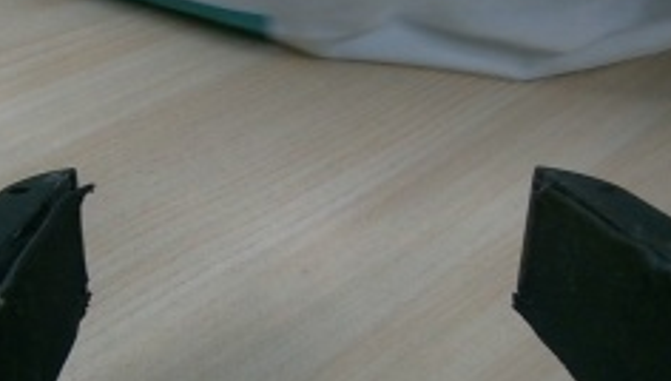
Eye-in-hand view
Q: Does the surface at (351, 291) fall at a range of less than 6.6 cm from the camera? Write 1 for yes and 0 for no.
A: 0
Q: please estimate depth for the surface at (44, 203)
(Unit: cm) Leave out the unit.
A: 8.1
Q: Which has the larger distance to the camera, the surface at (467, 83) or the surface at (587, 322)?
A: surface at (467, 83)
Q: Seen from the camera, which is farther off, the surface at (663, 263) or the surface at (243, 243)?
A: surface at (243, 243)
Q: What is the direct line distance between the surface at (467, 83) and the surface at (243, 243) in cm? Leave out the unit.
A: 9.0
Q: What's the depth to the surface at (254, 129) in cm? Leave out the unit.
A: 16.8
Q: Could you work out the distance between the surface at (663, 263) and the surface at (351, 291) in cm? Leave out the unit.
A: 8.3
